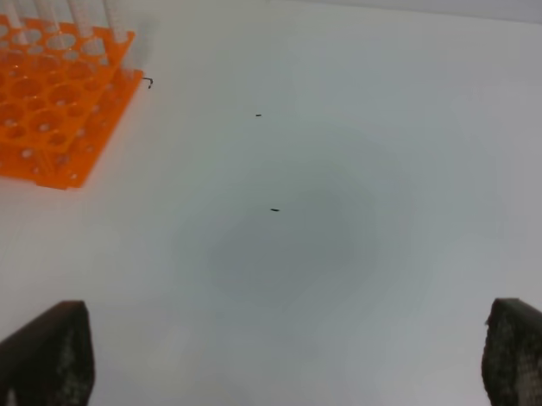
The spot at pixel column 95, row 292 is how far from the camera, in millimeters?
From the viewpoint of this photo, the spot at pixel column 95, row 292 is 418 mm away.
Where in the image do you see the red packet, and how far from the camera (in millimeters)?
I don't see a red packet.
